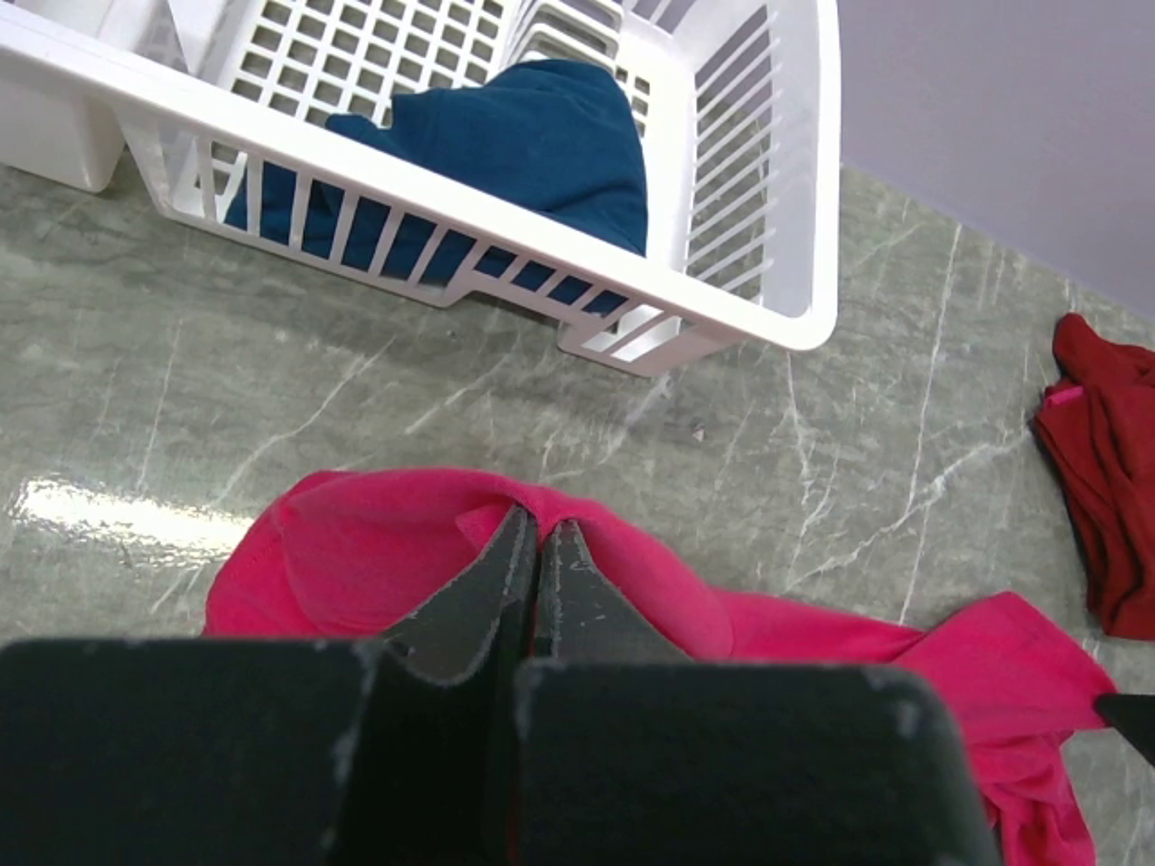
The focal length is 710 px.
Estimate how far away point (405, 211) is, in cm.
31.1
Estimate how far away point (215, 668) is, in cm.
3.3
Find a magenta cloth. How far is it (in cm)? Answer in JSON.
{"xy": [984, 666], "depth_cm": 50.1}
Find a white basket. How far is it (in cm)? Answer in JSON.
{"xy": [728, 82], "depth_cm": 47.9}
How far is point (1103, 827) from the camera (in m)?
0.56
